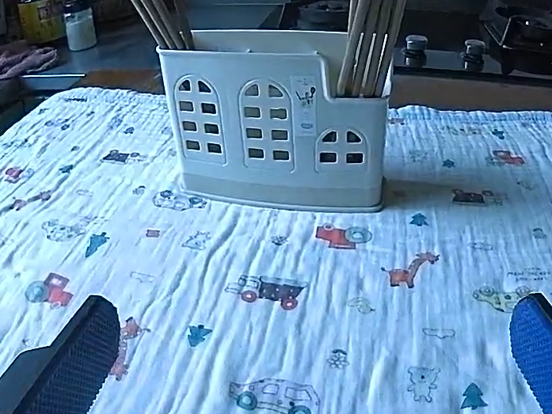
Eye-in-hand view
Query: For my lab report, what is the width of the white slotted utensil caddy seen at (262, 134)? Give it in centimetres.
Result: 18.5
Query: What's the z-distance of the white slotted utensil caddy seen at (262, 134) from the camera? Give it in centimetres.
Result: 40.4
